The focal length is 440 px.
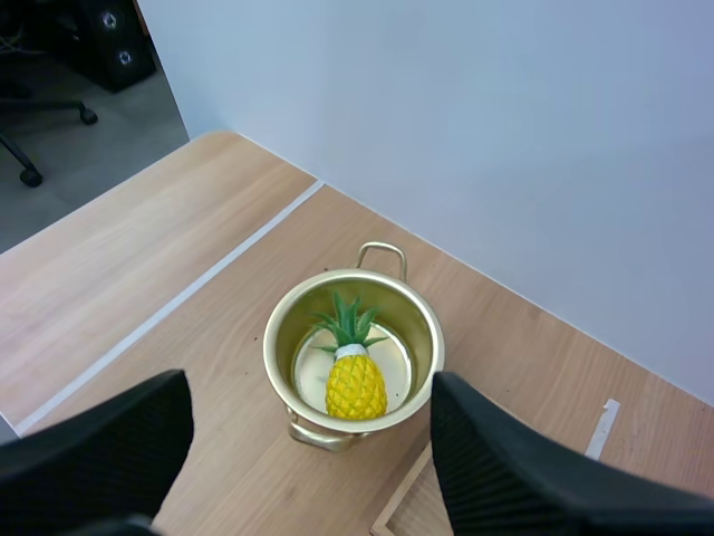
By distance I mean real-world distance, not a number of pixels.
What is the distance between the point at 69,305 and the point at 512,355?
1.644ft

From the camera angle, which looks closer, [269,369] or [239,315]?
[269,369]

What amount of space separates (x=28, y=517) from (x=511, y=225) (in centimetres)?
45.7

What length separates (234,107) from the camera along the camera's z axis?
648 millimetres

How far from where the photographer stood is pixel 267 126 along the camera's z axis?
0.626 meters

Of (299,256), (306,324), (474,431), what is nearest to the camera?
(474,431)

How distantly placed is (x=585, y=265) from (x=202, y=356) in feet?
1.330

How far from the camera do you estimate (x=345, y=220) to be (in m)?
0.585

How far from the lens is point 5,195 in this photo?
1.575 metres

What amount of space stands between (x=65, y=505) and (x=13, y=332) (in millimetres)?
520

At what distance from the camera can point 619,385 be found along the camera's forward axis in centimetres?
45.5

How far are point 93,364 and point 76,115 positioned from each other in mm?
1875

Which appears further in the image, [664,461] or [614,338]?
[614,338]

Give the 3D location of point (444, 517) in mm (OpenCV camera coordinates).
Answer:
(72, 211, 369)

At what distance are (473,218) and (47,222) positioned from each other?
1.597 metres

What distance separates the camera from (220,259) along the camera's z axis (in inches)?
21.20

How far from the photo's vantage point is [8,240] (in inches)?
57.52

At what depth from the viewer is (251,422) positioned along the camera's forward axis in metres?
0.421

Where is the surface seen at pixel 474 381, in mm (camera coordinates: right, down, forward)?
(120, 115, 454)

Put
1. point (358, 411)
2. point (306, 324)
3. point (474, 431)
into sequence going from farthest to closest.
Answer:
point (306, 324)
point (358, 411)
point (474, 431)

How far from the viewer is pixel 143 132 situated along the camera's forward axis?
180.8cm

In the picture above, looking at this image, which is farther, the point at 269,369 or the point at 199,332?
the point at 199,332

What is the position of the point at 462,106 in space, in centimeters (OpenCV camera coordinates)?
(9.5, -15.4, 40.4)
